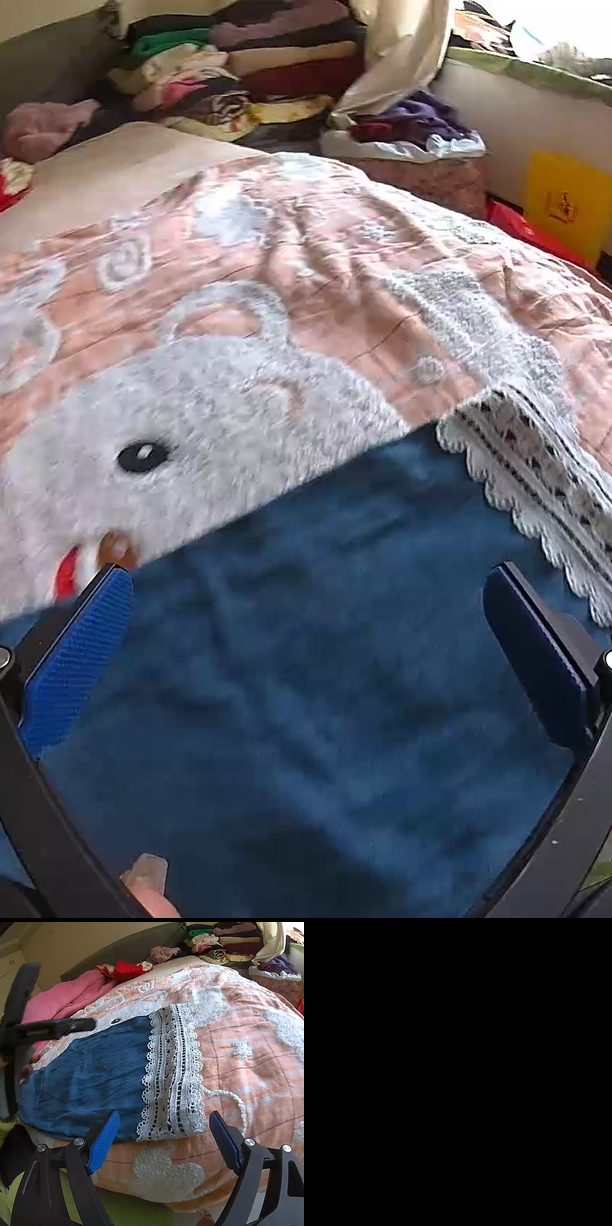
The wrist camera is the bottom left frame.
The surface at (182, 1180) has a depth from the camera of 114 mm.
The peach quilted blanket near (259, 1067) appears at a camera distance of 128 mm.
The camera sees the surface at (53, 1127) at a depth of 192 mm.
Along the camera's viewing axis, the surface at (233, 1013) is 198 mm out.
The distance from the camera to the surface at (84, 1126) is 167 mm.
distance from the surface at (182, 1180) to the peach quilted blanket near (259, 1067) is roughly 149 mm
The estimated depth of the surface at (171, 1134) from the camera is 108 mm.
